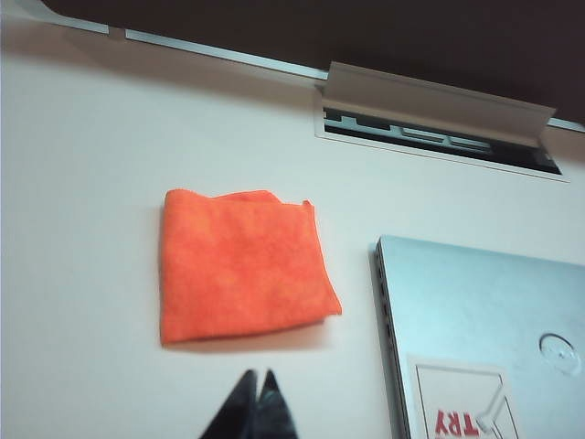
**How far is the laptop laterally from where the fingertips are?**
right 0.183m

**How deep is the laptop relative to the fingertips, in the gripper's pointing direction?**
~0.233m

